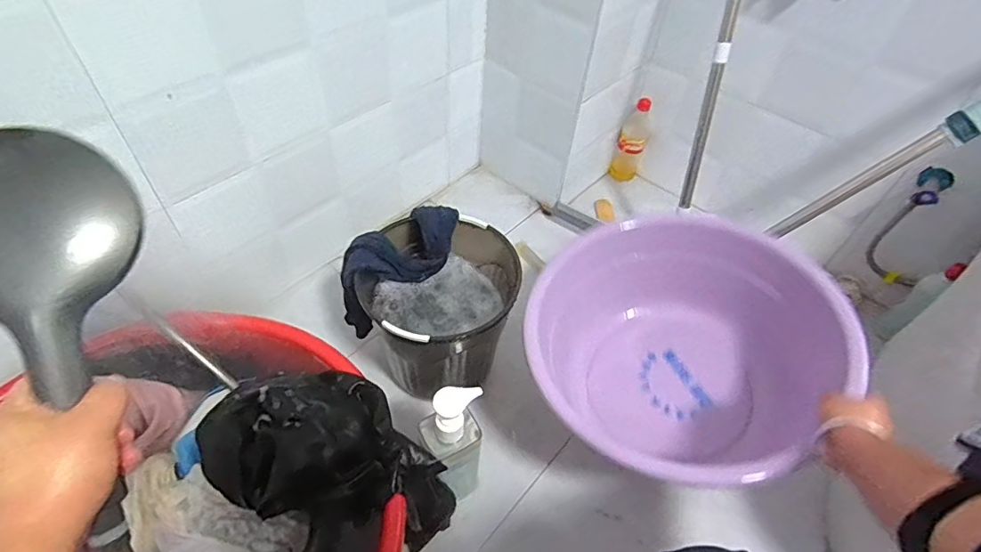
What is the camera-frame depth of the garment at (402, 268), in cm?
85.5
